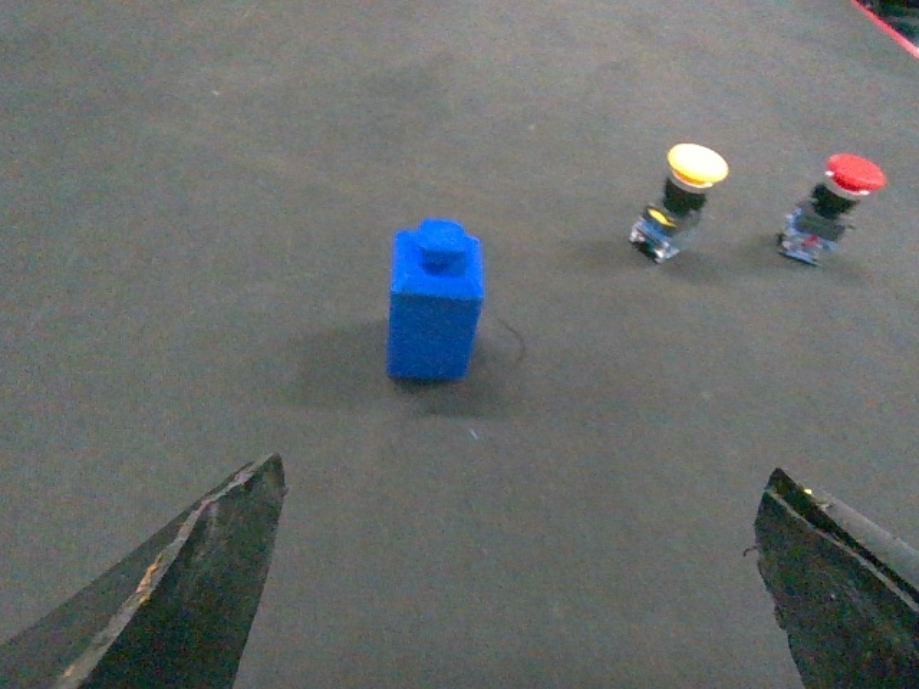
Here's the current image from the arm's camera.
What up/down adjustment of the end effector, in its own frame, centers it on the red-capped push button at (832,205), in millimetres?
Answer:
down 52 millimetres
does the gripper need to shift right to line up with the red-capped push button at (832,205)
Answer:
yes
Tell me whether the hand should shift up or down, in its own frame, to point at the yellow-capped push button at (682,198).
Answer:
down
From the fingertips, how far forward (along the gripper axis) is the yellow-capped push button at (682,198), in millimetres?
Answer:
roughly 328 millimetres
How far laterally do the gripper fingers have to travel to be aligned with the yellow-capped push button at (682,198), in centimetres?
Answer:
right 14.0 centimetres
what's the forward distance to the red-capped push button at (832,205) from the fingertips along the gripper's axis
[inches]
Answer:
roughly 13.9 inches
